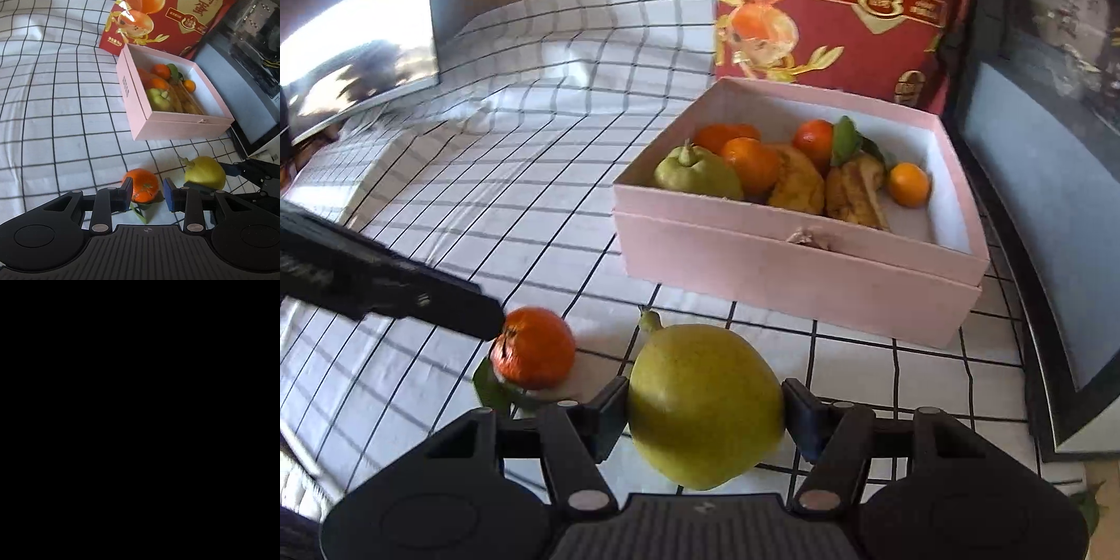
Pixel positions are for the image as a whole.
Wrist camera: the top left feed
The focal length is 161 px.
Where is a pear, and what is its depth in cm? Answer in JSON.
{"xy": [206, 172], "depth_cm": 20.1}
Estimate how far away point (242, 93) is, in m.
0.324
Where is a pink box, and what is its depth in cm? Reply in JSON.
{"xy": [179, 127], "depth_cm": 25.0}
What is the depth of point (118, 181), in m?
0.204
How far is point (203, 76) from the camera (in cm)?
35.7
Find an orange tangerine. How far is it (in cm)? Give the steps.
Pixel: (145, 186)
Edge pixels: (133, 169), (151, 202)
Size in pixels = √((151 − 133)² + (202 − 169)²) = 38 px
Physical size ≈ 4.5 cm
Depth = focal length × physical size / size in pixels = 161 × 4.5 / 38 = 19.1 cm
